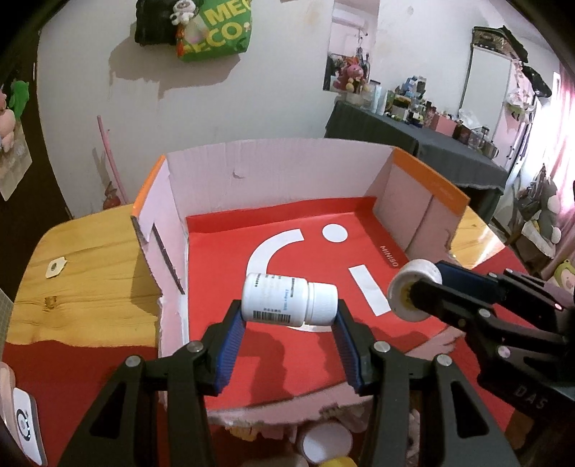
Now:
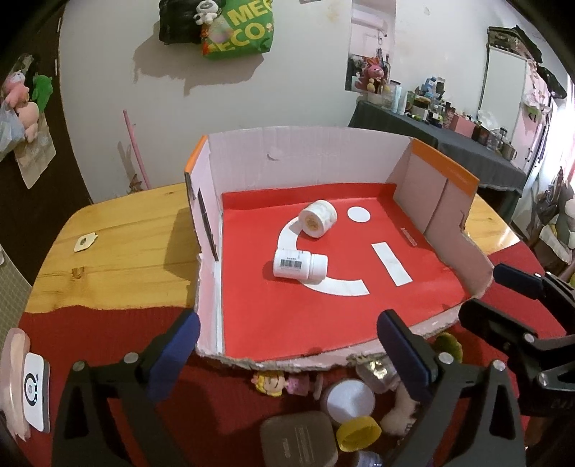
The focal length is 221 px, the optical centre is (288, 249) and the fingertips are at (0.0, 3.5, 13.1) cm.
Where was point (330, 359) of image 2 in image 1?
[303, 409]
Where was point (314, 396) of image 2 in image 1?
[290, 440]
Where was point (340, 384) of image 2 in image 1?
[316, 427]
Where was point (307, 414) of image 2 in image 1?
[283, 459]
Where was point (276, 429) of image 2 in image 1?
out of view
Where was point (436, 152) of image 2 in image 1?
[420, 163]
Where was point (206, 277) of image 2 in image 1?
[169, 321]
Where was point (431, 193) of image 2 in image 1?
[414, 208]
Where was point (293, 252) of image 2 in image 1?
[264, 280]
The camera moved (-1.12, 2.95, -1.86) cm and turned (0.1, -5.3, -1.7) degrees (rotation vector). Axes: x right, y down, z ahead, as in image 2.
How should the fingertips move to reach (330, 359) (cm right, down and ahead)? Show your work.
Same point in image 1: (303, 409)
Lens distortion: too large to triangulate
Depth by eye ≈ 13.1 cm
Right of the camera ≈ 2.7 cm
Down from the camera ≈ 7.3 cm
From the fingertips = (right, down, depth) - fingertips = (2.7, 7.3, 13.1) - (0.0, 3.5, 13.1) = (2.7, 3.8, 0.0) cm
Is that point where the fingertips would close? no
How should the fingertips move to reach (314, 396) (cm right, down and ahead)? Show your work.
Same point in image 1: (290, 440)
Lens distortion: too large to triangulate
Depth by eye ≈ 13.0 cm
Right of the camera ≈ 1.8 cm
Down from the camera ≈ 10.4 cm
From the fingertips = (right, down, depth) - fingertips = (1.8, 10.4, 13.0) - (0.0, 3.5, 13.1) = (1.8, 6.9, -0.1) cm
Is that point where the fingertips would close? no
